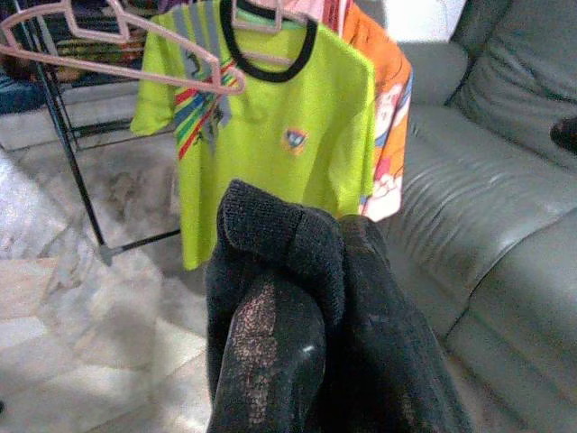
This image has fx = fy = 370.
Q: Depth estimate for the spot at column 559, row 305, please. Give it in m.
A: 0.598 metres
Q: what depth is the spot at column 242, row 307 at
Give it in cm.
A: 6.8 centimetres
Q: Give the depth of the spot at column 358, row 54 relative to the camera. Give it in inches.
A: 20.3 inches
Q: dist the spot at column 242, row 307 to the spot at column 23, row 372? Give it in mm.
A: 1010 millimetres
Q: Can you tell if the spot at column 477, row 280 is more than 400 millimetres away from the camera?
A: yes
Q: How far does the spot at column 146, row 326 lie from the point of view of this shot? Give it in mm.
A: 915 millimetres
